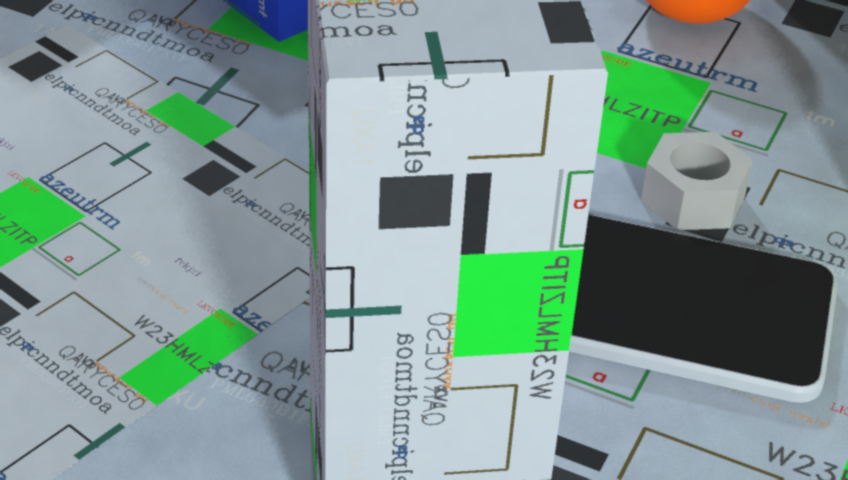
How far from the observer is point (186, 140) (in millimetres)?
705

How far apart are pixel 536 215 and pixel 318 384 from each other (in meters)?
0.11

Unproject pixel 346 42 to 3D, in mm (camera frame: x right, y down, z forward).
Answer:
(-20, -50, 420)

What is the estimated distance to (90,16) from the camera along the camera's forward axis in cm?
77.3

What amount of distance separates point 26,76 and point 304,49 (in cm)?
12.5

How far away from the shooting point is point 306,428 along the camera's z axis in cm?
58.4

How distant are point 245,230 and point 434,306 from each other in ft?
0.70

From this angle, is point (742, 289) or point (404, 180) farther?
point (742, 289)

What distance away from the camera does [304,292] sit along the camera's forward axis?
0.64 m

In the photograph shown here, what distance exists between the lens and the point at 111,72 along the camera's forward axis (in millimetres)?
740

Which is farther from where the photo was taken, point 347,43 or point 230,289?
point 230,289

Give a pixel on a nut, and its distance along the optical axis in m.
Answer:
[696, 180], 0.666 m

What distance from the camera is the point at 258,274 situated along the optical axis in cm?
64.3

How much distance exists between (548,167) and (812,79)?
36.0 centimetres

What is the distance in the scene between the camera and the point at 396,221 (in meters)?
0.44

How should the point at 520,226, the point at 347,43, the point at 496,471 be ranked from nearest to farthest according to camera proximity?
the point at 347,43, the point at 520,226, the point at 496,471

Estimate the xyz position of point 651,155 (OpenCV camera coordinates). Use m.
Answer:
(0.098, -0.036, 0.711)

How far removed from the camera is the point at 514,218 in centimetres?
44.5
